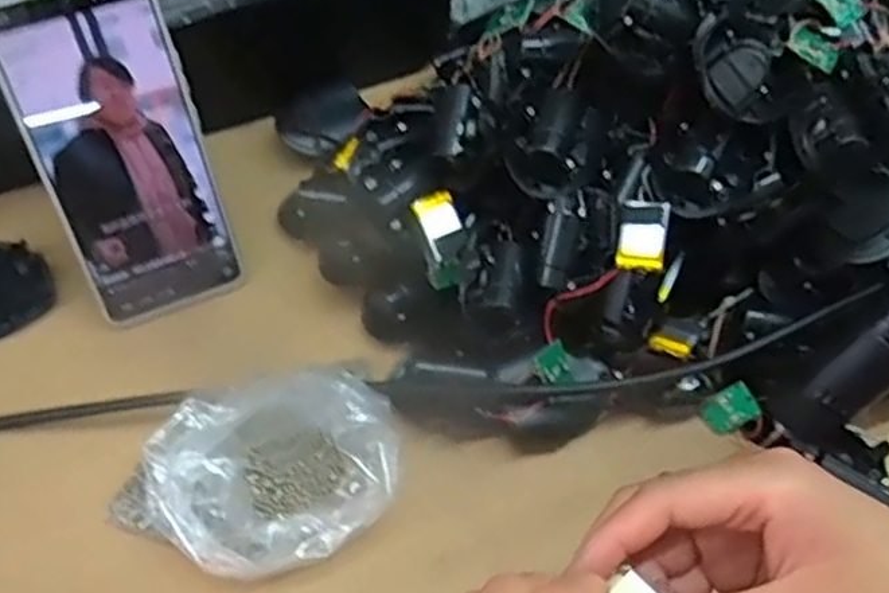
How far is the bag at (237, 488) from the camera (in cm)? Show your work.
Opposite edges: (111, 515), (400, 446)
Real size ≈ 13.6 cm
Apparent size = √((400 − 111)² + (515 − 446)²) = 297 px
Focal length ≈ 840 px
Depth = focal length × real size / apparent size = 840 × 13.6 / 297 = 38.5 cm
